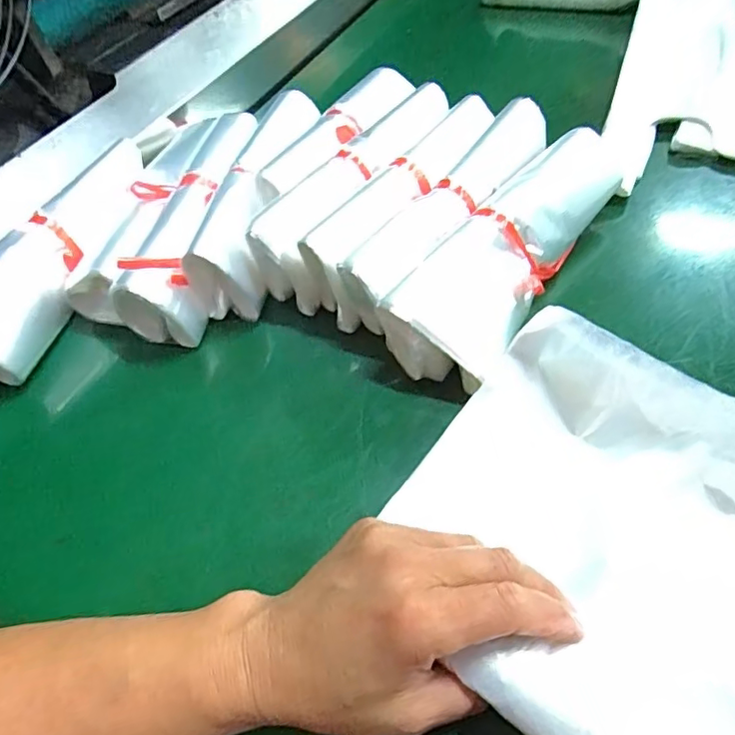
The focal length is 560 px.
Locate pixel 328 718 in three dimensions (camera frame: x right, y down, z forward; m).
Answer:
(-0.015, 0.133, 0.214)

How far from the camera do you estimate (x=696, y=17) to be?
498mm

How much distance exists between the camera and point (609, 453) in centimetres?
28.7

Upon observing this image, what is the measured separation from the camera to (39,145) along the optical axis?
442mm

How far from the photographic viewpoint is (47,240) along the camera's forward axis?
1.318 feet

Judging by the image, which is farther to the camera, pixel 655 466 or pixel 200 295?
pixel 200 295

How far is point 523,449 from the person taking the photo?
0.982 feet

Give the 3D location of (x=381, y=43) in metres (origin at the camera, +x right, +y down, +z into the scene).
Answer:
(0.019, -0.424, 0.739)

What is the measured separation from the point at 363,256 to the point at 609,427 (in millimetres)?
173

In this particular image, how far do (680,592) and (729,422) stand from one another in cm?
7.9

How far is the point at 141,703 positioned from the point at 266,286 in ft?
0.85

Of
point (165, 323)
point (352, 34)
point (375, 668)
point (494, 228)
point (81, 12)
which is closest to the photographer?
point (375, 668)

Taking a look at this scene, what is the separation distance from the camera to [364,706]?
211 mm

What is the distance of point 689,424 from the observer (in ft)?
0.87

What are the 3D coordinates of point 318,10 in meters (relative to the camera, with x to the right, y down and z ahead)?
(-0.055, -0.398, 0.629)

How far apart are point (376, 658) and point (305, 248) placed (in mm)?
240

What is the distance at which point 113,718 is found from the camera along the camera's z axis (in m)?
0.22

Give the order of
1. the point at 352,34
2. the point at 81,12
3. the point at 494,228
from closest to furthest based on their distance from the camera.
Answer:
the point at 494,228 → the point at 81,12 → the point at 352,34

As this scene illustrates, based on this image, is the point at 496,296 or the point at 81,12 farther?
the point at 81,12

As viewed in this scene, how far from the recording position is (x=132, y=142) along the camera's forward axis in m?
0.45

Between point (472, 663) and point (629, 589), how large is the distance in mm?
87

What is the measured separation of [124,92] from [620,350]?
0.45 meters

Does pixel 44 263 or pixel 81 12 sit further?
pixel 81 12
